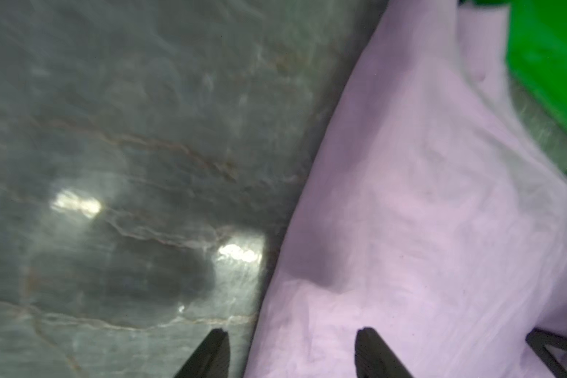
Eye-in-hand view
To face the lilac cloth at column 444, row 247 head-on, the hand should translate 8.5 cm to the right and 0.8 cm up.
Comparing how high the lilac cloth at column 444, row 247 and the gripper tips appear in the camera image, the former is higher.
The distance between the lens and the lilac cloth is 13.2 cm.
